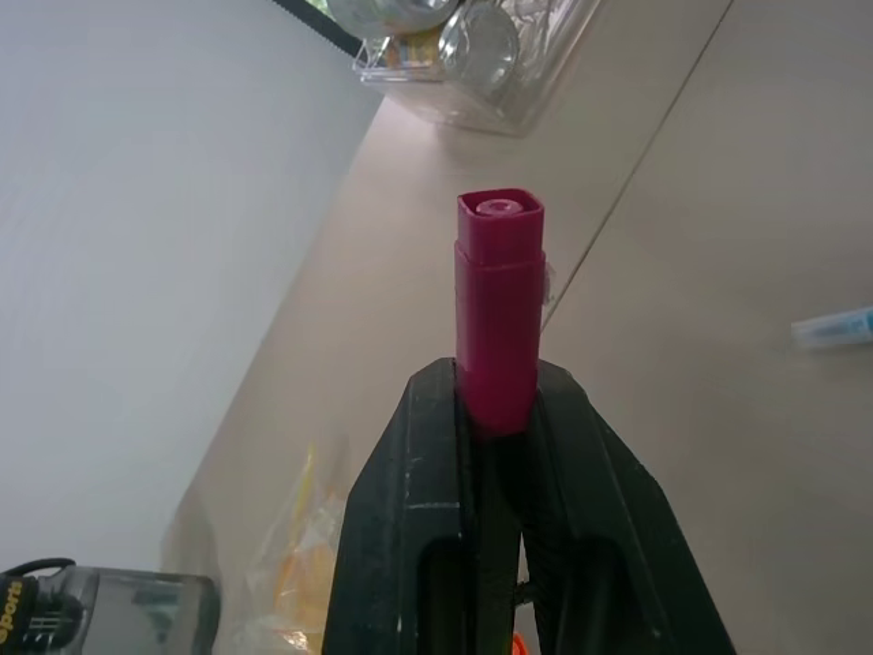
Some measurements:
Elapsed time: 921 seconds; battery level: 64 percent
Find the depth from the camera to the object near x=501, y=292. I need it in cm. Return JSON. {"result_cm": 6.6}
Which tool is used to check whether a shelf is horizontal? A spirit level
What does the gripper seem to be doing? It seems to be picking up or moving a small item over a table.
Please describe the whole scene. A black two-fingered gripper holds up a dark pink, squarish stick-shaped object above a pale tabletop with a thin dark seam. Around it are a clear container of glass-like items at the top, a clear bottle and a plastic bag at the lower left, and a light blue-and-white object at the right edge. A pale, plain surface fills the left side.
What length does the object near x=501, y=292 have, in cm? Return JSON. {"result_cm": 3.3}
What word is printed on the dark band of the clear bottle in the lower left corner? "sports" in yellow letters
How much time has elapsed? 921 seconds have elapsed.
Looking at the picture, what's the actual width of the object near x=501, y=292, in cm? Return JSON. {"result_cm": 1.1}
